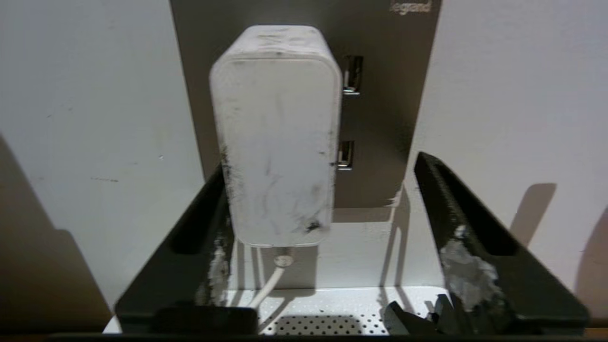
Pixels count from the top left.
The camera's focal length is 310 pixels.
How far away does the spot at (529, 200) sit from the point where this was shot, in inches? around 6 inches
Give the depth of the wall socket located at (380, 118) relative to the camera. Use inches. around 5 inches
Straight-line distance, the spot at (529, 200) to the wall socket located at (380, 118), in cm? around 9 centimeters
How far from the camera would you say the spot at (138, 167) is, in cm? around 14 centimeters
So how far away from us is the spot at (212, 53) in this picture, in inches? around 4 inches
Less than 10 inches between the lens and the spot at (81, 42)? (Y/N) Y
